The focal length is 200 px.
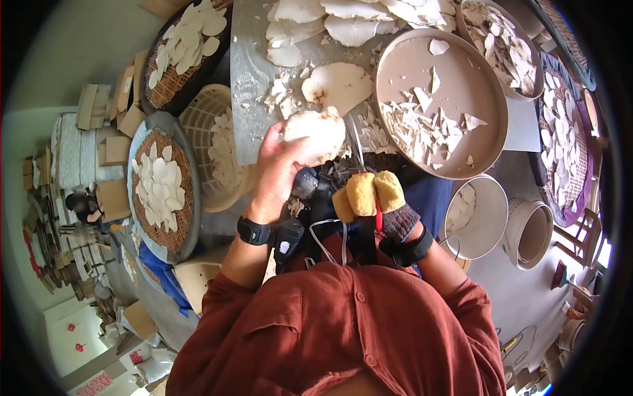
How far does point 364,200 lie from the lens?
0.260 metres

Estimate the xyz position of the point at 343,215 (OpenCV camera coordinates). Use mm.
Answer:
(70, 38, 362)

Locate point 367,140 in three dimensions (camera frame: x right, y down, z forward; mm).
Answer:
(124, -106, 379)

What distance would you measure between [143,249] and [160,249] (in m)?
0.546

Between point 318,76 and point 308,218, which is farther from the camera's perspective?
point 308,218

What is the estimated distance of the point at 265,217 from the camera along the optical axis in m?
0.290

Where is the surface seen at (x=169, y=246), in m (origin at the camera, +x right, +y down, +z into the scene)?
(-0.791, 0.311, 0.983)

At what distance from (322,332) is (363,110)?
14.79 inches

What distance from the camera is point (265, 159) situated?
282 mm

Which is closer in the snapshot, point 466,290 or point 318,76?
point 466,290

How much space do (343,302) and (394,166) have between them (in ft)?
1.635

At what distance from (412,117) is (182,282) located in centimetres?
121.3

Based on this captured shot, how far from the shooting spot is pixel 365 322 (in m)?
0.175

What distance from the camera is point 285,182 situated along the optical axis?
0.289m

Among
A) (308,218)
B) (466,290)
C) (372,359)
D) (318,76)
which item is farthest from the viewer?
(308,218)

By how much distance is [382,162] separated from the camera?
0.588 metres

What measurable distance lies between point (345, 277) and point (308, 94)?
34.5 cm

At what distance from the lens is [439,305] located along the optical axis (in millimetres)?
165

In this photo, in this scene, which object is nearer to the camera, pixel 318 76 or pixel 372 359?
pixel 372 359

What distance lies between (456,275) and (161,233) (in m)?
1.331

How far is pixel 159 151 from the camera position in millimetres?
876

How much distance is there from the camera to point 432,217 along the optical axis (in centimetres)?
35.7

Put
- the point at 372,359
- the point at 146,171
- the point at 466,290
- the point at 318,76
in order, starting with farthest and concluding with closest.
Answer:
the point at 146,171, the point at 318,76, the point at 466,290, the point at 372,359
